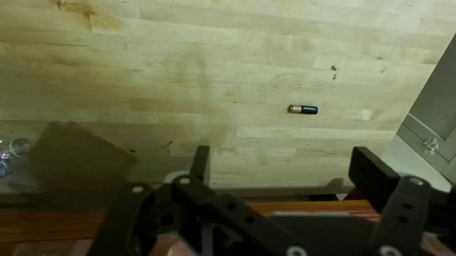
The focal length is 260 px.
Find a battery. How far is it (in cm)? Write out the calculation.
Position in the image: (303, 109)
Edges: (287, 109), (318, 110)
Size in pixels = √((318 − 287)² + (110 − 109)²) = 31 px
Real size ≈ 5.5 cm
Distance from the camera = focal length × real size ÷ size in pixels = 260 × 5.5 ÷ 31 = 46.1 cm
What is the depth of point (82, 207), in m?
0.510
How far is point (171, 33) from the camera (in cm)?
35.6
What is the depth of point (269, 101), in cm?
44.4
